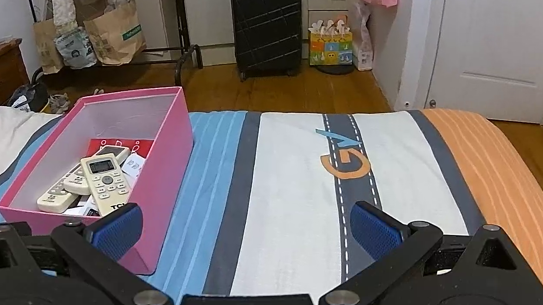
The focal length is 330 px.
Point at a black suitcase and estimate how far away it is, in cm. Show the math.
Location: (268, 21)
Edges: (234, 30), (301, 30)
Size in the image = 301 - 234 = 67 px
Actual size ≈ 35.0 cm
Distance from the camera = focal length · actual size / size in the image = 330 · 35.0 / 67 = 172.4 cm
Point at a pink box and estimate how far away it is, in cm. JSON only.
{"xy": [154, 114], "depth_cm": 55.5}
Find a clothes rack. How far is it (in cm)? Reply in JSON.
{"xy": [183, 58], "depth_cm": 162.9}
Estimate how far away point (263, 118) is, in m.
0.630
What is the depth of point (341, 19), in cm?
173.0
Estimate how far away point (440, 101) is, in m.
1.305
